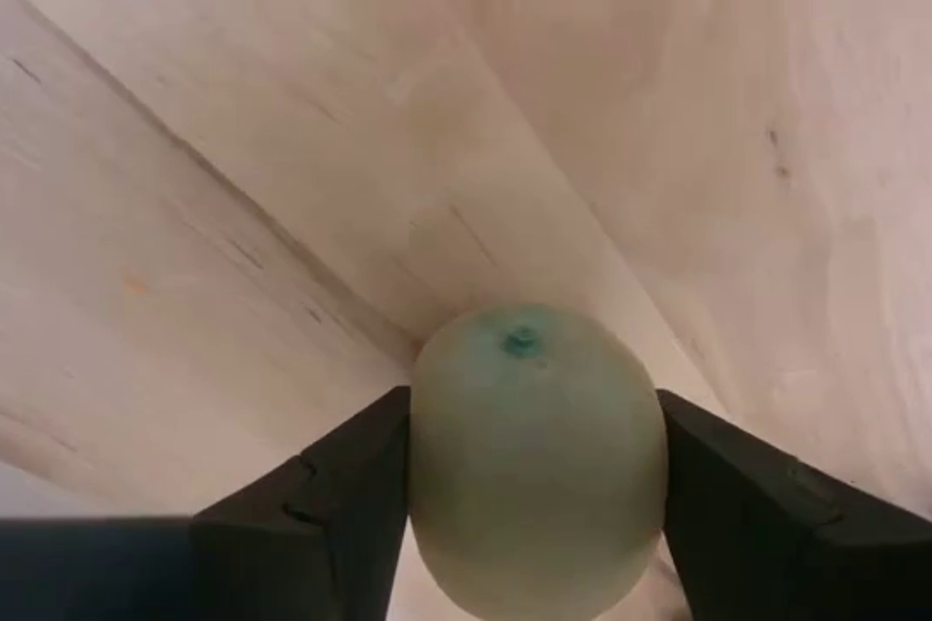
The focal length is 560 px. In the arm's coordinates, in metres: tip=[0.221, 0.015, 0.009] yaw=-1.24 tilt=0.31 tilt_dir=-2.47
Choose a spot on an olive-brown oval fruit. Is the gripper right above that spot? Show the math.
Olive-brown oval fruit: at (537, 457)
Going straight down, the gripper lands at: (542, 409)
Offset right in the image: about -0.006 m
Offset up in the image: about 0.014 m (measured in the arm's xy plane; from this camera angle, the point appears below the landing spot)
Image right, in the arm's axes = (cos(yaw), sin(yaw)) = (cos(-1.24), sin(-1.24)) = (0.325, -0.946)
Image up, in the arm's axes = (-sin(yaw), cos(yaw)) = (0.946, 0.325)
Move = offset right * image right + offset up * image up = -0.006 * (0.325, -0.946) + 0.014 * (0.946, 0.325) = (0.011, 0.010) m
Goal = tip + move = (0.221, 0.015) + (0.011, 0.010) = (0.232, 0.025) m
Distance to move = sqrt(0.011^2 + 0.010^2) = 0.015 m
Lined up (within 0.02 m)? 0.015 < 0.02, so yes
